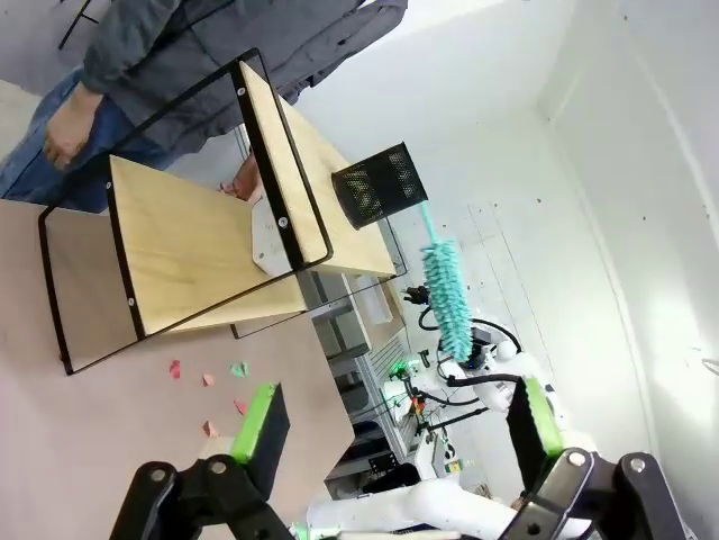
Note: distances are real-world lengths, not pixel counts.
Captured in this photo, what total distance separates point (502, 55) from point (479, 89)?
428mm

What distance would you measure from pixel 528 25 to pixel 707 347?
88.48 inches

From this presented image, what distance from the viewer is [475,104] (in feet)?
9.500

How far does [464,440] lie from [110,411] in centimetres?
358.6

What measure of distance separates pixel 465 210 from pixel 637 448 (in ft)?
9.764

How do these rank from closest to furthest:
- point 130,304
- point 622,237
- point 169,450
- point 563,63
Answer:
1. point 130,304
2. point 169,450
3. point 563,63
4. point 622,237

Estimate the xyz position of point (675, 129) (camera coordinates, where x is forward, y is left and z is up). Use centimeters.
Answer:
(153.8, -160.6, 74.5)

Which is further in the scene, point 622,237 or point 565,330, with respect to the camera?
point 565,330

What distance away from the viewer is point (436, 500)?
0.801 meters

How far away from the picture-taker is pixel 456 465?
2583mm

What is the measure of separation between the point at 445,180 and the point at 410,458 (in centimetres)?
250.0

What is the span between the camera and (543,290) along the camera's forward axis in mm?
3435

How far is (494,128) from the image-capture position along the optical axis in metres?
3.455

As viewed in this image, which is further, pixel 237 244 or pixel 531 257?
pixel 531 257

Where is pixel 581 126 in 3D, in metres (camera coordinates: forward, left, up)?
(2.650, -1.682, 1.139)

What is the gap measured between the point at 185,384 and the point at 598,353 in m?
3.691

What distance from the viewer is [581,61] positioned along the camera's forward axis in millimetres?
2139

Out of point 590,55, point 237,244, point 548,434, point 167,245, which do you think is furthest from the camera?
point 590,55

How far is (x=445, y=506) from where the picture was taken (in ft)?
2.608

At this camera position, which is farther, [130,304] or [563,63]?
[563,63]

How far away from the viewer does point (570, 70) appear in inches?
92.30

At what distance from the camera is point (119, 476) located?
39.4 centimetres

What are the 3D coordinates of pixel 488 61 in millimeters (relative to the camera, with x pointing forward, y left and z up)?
(2258, -810, 1363)
